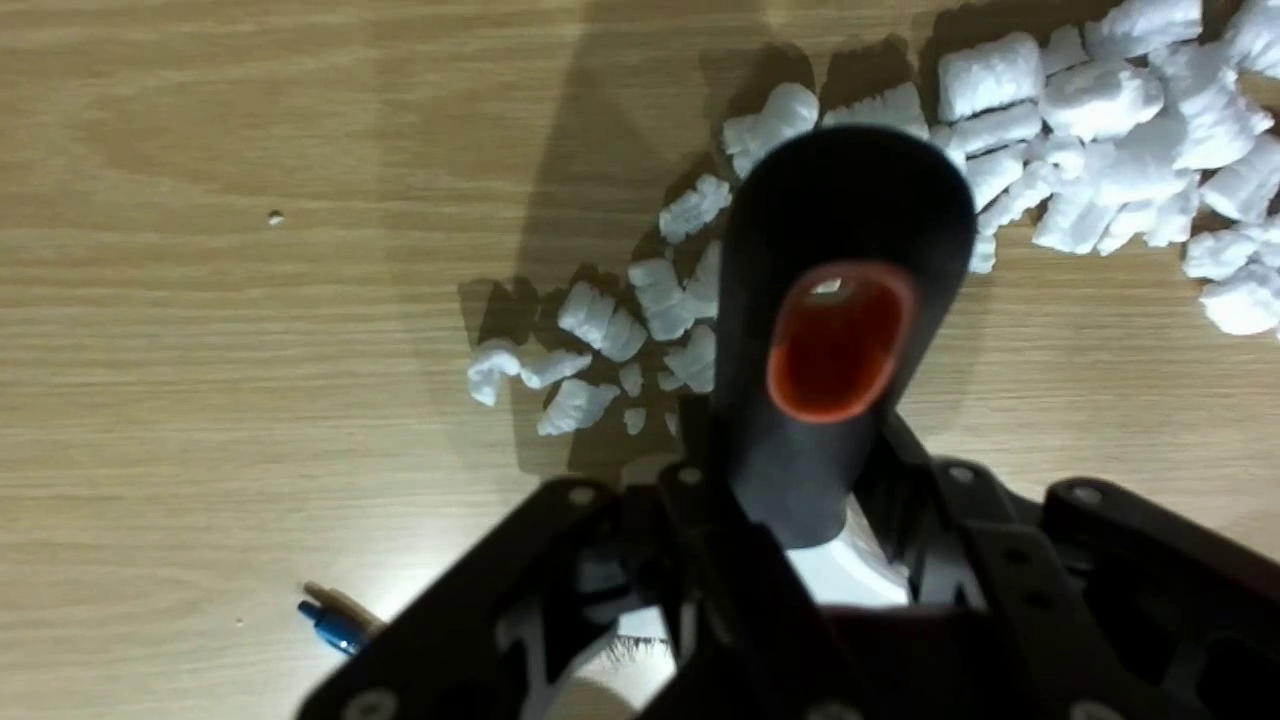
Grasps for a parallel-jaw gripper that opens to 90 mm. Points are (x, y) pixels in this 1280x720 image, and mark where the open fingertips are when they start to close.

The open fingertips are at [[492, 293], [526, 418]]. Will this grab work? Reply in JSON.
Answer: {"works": true}

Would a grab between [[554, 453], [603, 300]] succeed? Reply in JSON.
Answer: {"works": false, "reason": "slips"}

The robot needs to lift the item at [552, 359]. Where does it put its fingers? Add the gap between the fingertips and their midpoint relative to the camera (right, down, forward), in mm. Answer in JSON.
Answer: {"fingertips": [[516, 304], [542, 402]], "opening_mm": 40, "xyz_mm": [-42, -3, 267]}

